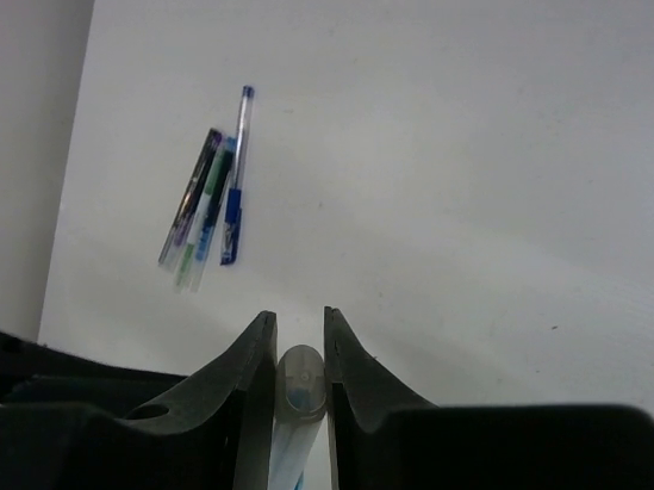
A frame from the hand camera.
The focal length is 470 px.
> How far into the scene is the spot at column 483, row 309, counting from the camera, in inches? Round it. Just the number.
10
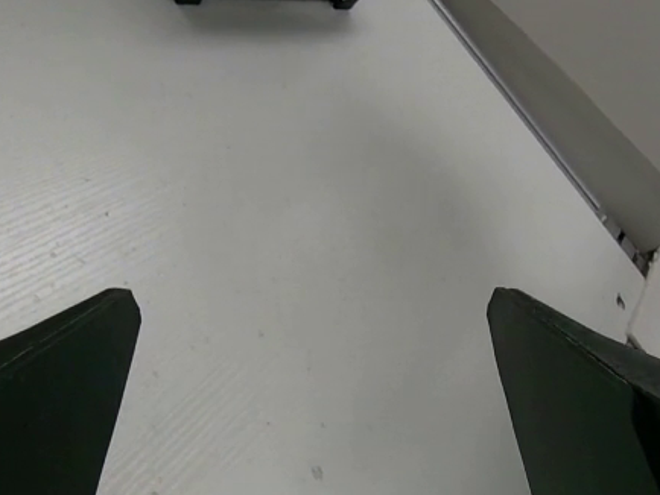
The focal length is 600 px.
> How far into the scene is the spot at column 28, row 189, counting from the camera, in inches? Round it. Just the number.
12
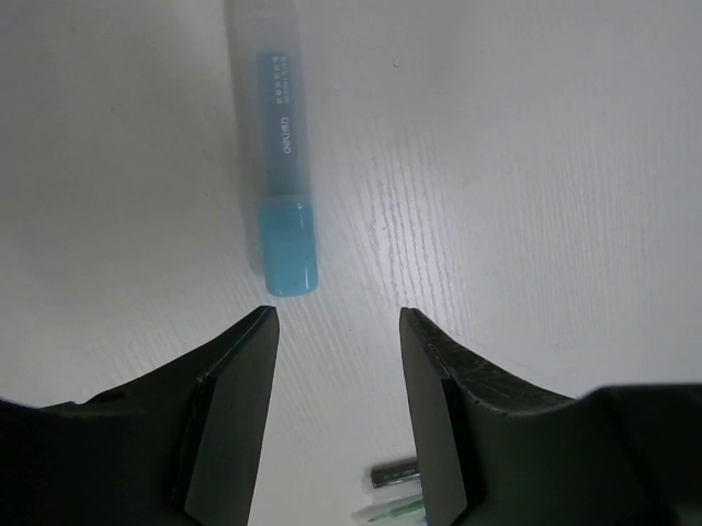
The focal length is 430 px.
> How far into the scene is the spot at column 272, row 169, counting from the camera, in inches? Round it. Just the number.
7
